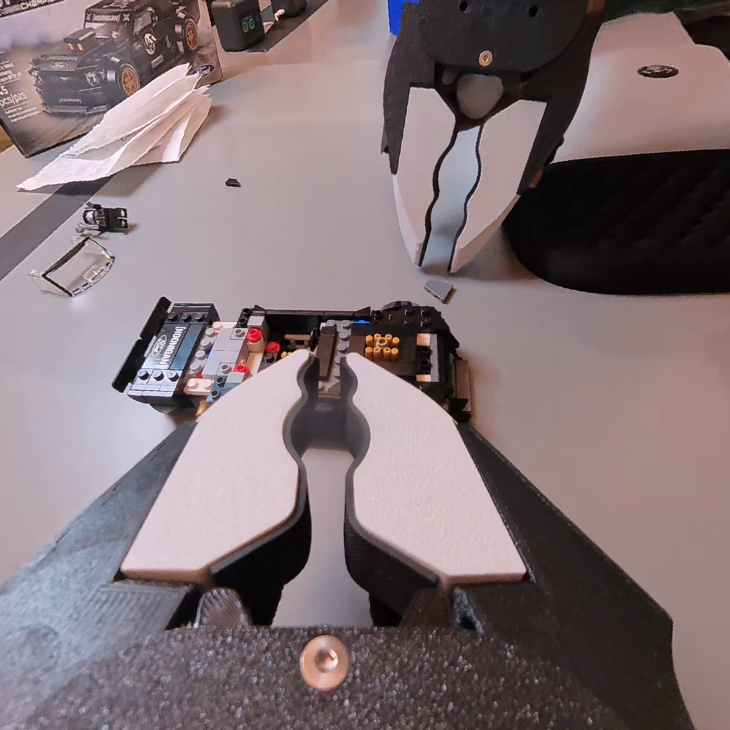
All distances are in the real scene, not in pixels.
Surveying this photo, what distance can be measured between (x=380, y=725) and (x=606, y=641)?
3.5 cm

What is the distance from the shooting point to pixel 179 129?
41.6 cm

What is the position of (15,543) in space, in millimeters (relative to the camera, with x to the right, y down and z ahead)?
(-160, 82, 165)

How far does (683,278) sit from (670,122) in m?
0.22

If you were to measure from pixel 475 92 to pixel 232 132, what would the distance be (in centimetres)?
30.8

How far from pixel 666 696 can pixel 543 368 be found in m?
0.18

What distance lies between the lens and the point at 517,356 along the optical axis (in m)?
0.22

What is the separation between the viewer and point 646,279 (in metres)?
0.24

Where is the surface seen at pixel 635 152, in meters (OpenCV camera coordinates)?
(0.212, -0.167, 0.349)

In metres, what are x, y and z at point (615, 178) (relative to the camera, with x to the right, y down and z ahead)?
(0.164, -0.122, 0.290)

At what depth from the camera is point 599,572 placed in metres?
0.07

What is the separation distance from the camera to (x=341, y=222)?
315mm

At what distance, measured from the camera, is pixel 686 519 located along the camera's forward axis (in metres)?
0.17

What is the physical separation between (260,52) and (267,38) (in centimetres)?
8.9

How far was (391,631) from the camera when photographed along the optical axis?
0.05 metres

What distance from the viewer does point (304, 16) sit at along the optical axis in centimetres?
78.2

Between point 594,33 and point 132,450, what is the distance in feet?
0.96

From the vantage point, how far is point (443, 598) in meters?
0.06
